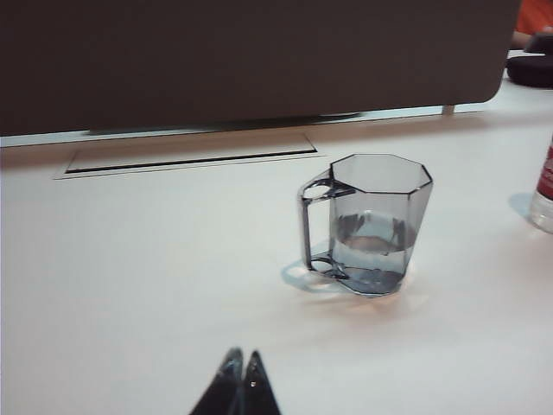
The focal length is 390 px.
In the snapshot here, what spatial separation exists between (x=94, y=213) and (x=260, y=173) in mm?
218

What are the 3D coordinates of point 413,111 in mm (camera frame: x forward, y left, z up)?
(809, -266, 199)

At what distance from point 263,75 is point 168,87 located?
159 mm

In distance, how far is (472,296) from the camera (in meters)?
0.335

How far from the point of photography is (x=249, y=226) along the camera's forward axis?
43.5 cm

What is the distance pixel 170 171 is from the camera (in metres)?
0.564

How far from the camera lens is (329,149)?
633mm

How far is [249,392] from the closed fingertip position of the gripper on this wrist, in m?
0.183

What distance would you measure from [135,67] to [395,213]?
19.91 inches

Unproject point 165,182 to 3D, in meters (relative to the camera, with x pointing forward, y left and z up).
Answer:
(0.532, 0.161, 0.035)

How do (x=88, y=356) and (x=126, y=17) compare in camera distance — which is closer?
(x=88, y=356)

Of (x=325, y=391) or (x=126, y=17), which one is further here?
(x=126, y=17)

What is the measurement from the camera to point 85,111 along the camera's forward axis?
634 mm

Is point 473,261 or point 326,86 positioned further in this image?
point 326,86

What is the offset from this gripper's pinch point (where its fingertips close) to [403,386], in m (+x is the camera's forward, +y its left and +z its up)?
(0.166, -0.089, -0.080)

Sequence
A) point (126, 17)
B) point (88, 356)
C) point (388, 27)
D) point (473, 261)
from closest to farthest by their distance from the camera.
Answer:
point (88, 356) < point (473, 261) < point (126, 17) < point (388, 27)

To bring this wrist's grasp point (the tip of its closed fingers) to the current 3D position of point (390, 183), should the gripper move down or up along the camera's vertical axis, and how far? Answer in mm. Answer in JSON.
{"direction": "up", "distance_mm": 60}

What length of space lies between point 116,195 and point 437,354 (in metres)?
0.408

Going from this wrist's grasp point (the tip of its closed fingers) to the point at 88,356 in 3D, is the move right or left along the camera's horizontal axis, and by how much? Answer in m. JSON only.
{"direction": "left", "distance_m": 0.132}

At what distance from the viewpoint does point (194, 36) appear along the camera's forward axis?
609 mm

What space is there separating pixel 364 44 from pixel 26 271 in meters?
0.592

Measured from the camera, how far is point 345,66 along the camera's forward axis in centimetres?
68.6

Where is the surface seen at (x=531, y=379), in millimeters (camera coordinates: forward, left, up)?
(264, -167, -115)

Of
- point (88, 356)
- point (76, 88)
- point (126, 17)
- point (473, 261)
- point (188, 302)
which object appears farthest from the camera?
point (76, 88)

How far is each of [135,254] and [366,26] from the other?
0.525 metres

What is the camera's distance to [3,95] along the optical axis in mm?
596

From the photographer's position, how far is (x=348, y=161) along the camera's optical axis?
337mm
